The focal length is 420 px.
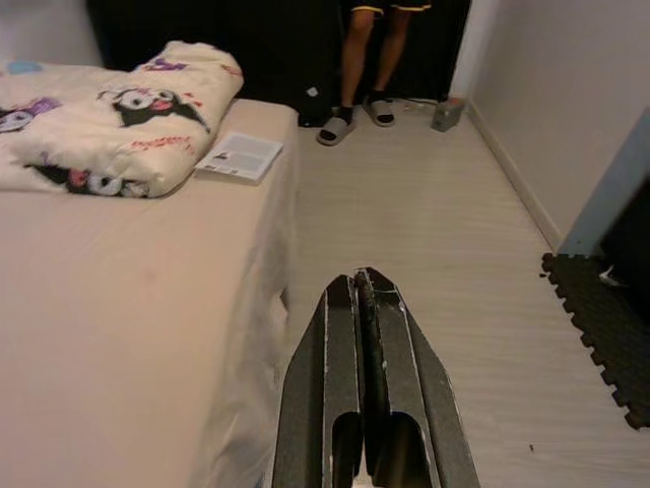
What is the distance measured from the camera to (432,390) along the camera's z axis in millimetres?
72

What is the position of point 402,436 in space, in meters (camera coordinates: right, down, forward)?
(0.012, 0.031, 0.067)

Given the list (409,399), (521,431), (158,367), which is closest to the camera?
(409,399)

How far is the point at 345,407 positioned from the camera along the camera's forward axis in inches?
2.69

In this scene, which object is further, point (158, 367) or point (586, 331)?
point (586, 331)

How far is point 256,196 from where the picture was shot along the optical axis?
2.747 ft

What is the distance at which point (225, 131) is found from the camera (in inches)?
42.20

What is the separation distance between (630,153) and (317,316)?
52.94 inches

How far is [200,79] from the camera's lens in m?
1.087

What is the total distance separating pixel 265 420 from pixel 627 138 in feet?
3.742

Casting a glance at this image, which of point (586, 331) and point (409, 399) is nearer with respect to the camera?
point (409, 399)

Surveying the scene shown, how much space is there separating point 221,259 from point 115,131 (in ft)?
1.230

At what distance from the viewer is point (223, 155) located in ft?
3.101

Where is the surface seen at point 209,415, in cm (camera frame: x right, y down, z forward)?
(-13.8, 20.3, 48.8)

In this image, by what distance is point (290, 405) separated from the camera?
7.1 centimetres

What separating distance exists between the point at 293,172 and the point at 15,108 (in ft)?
2.329

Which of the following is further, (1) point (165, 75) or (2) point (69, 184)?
(1) point (165, 75)

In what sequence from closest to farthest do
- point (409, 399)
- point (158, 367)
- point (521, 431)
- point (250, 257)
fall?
1. point (409, 399)
2. point (158, 367)
3. point (250, 257)
4. point (521, 431)

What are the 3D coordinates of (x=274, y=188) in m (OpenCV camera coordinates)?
(-0.112, -0.116, 0.889)

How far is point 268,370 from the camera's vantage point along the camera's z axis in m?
0.687

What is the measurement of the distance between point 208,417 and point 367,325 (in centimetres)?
46.6

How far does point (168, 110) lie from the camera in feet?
3.066

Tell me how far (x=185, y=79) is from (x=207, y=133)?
0.205 m
